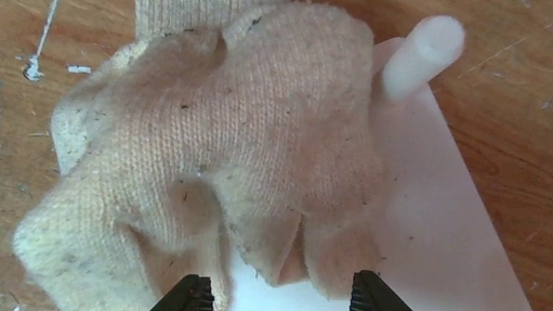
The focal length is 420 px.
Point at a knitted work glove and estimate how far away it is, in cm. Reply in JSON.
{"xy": [219, 132], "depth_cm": 10.0}
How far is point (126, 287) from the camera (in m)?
0.109
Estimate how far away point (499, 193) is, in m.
0.175
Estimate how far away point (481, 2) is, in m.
0.186
